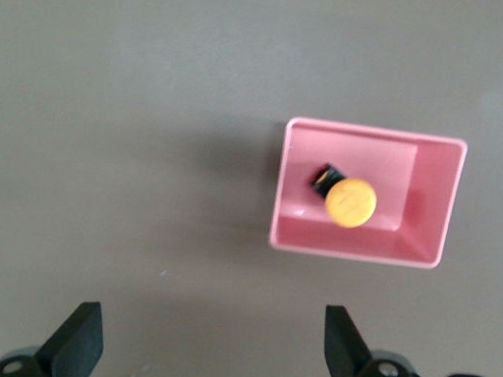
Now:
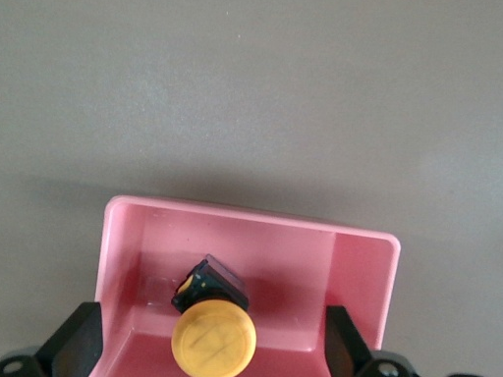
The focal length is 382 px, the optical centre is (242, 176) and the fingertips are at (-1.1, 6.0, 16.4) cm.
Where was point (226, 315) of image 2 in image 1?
[359, 186]
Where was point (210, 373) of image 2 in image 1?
[349, 220]
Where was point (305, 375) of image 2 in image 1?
[393, 241]
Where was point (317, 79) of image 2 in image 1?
[407, 38]
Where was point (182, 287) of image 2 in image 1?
[319, 179]
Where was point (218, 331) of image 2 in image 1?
[355, 195]
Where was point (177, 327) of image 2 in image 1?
[330, 194]
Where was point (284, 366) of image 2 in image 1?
[380, 236]
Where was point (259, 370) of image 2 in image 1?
[365, 237]
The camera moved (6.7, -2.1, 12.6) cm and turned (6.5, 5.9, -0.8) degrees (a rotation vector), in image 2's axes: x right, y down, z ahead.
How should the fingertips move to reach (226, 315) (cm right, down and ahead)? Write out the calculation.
Match in image 1: (359, 186)
Lens distortion: small
With the camera's turn undone = (359, 186) rotated by (-6.5, -5.9, 0.8) degrees = (318, 230)
Disparity in x = 318 − 226 = 92 px
Pixels from centre = 318 − 242 = 76 px
Depth = (focal length × move right − pixels from centre × move ahead) / disparity = (382 × 6.7 − 76 × 12.6) / 92 = (2559.4 − 957.6) / 92 = 1601.8 / 92 = 17.4 cm
Right of the camera = (x − centre x) × depth / focal length = (226 − 242) × 17.4 / 382 = -0.7 cm
Down from the camera = (y − centre y) × depth / focal length = (315 − 176) × 17.4 / 382 = 6.3 cm
From the fingertips = (right, down, depth) − fingertips = (-0.7, 6.3, 17.4) − (-1.1, 6.0, 16.4) = (0.4, 0.3, 1.0) cm
Would closing now pinch that exact spot? maybe
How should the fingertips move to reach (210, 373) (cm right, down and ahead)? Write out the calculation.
Match in image 1: (349, 220)
Lens distortion: small
With the camera's turn undone = (349, 220) rotated by (-6.5, -5.9, 0.8) degrees = (308, 264)
Disparity in y = 264 − 373 = -109 px
Pixels from centre = 264 − 176 = 88 px
Depth = (focal length × move down − pixels from centre × move ahead) / disparity = (382 × (-2.1) − 88 × 12.6) / (-109) = (-802.2 − 1108.8) / (-109) = -1911 / (-109) = 17.5 cm
Right of the camera = (x − centre x) × depth / focal length = (210 − 242) × 17.5 / 382 = -1.5 cm
Down from the camera = (y − centre y) × depth / focal length = (373 − 176) × 17.5 / 382 = 9.0 cm
From the fingertips = (right, down, depth) − fingertips = (-1.5, 9.0, 17.5) − (-1.1, 6.0, 16.4) = (-0.4, 3.0, 1.1) cm
Would closing now pinch that exact spot? no
